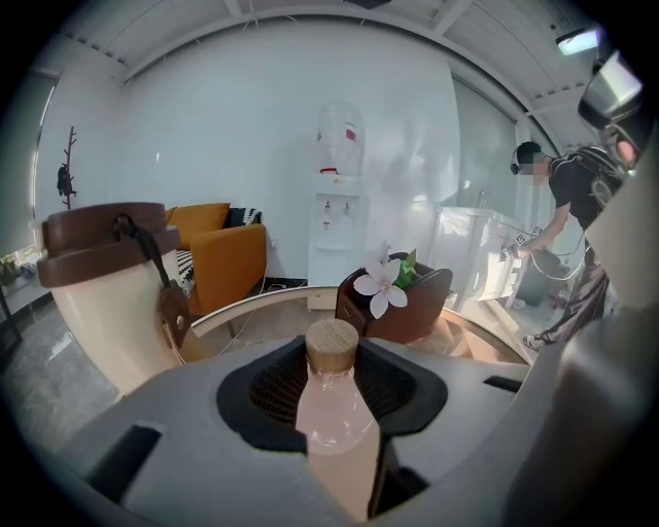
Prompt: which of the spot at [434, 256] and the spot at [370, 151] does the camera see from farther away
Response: the spot at [434, 256]

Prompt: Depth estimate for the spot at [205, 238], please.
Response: 0.52 m

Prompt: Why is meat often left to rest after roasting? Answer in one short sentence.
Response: Resting helps the meat keep its juices when it is cut.

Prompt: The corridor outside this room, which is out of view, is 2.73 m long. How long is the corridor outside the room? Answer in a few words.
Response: 2.73 m long

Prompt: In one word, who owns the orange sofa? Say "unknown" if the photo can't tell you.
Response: Unknown

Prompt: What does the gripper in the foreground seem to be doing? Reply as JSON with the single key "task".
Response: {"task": "grasping or moving a small bottle"}

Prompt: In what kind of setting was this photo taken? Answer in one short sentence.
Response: It was taken indoors, in a bright room with white walls.

